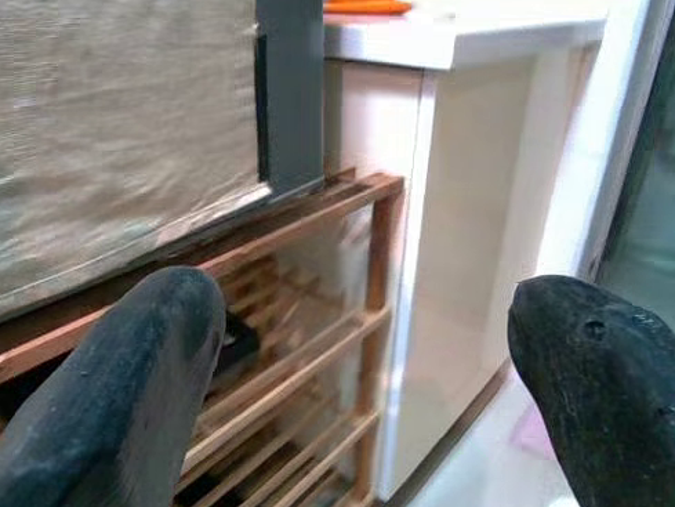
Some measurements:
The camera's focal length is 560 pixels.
| depth of the spot at pixel column 653, row 57 | 96.5 cm. |
| the rack near column 294, row 289 z distance from camera | 77.1 cm. |
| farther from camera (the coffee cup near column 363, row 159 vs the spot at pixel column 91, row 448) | Not visible. |
